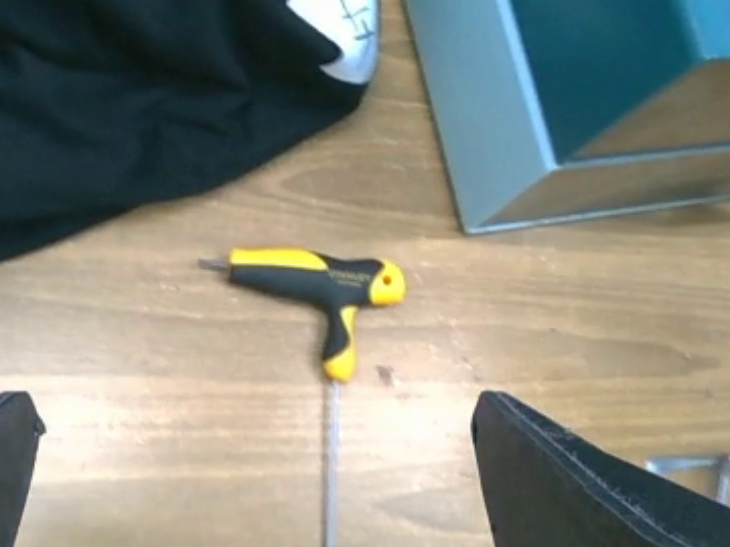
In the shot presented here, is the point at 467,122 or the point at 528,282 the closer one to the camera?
the point at 467,122

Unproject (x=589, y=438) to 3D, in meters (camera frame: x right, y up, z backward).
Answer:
(0.104, -0.078, -0.380)

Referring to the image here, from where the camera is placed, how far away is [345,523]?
1.090 feet

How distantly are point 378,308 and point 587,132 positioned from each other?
0.121 m

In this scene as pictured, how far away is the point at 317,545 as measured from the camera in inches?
12.82

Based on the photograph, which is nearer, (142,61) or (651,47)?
(651,47)

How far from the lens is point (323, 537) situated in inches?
12.90

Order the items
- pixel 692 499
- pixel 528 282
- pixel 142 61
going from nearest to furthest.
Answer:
pixel 692 499 → pixel 142 61 → pixel 528 282

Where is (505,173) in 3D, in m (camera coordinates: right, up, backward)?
(0.058, 0.042, -0.341)

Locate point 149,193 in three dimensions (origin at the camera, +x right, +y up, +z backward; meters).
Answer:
(-0.089, 0.033, -0.323)

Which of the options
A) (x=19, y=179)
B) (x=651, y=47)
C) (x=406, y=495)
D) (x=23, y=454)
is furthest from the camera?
(x=406, y=495)

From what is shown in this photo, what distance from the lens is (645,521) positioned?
0.283 ft

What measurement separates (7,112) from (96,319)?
90 millimetres

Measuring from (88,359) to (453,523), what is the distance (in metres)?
0.172

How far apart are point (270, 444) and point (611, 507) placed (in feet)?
0.833

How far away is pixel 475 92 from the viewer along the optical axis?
354 mm

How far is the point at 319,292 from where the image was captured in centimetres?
34.3

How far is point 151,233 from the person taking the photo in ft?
1.112

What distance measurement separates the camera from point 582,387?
1.267 feet

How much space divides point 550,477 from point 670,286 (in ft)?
1.100

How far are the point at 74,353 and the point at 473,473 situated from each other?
0.181 metres

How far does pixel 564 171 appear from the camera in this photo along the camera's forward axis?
0.319 metres

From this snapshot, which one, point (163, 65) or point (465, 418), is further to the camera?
point (465, 418)
